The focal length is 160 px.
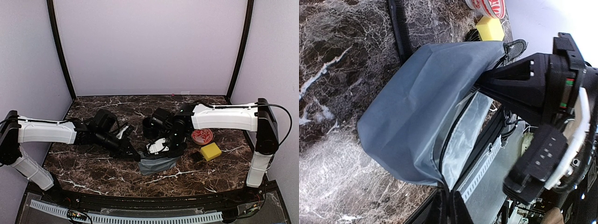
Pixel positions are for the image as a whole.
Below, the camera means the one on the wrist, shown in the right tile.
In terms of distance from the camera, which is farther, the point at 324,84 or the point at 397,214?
the point at 397,214

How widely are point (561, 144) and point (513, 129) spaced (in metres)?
0.482

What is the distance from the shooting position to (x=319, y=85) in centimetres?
11.4

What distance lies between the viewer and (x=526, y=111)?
135 millimetres

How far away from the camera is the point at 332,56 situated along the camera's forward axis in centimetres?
11.9

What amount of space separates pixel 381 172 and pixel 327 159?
69 millimetres

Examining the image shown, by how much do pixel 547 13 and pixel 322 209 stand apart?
0.785 m

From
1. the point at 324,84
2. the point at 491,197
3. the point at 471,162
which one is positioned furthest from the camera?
the point at 491,197

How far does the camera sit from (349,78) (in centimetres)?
13.7

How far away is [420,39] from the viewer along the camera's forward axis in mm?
200

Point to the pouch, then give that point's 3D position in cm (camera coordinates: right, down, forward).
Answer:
(416,107), at (-2.0, -0.3, 11.1)

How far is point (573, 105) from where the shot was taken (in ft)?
0.331

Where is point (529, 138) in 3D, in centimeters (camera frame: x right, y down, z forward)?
(42.0, 12.8, 71.6)

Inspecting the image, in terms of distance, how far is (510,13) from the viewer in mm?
523

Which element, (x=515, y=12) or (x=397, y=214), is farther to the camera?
(x=515, y=12)

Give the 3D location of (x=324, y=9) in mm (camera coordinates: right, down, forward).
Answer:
(-116, -99, 101)

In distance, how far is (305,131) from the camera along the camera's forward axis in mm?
106

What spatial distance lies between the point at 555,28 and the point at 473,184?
0.622 m
